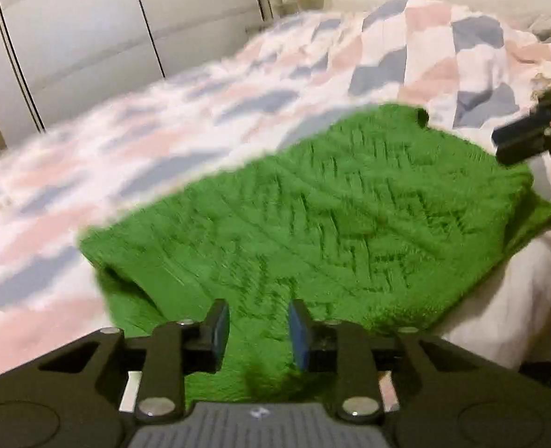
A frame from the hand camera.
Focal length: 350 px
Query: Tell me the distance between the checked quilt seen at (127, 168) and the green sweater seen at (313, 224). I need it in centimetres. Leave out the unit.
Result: 44.0
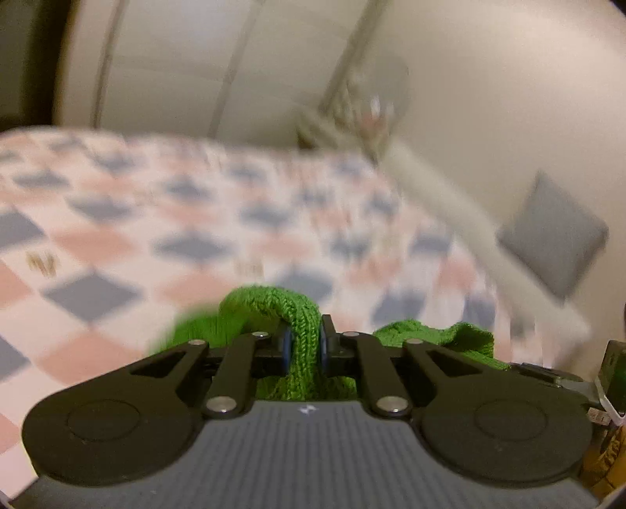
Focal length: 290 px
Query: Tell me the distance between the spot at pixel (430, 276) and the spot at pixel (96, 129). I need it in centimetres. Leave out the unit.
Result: 212.8
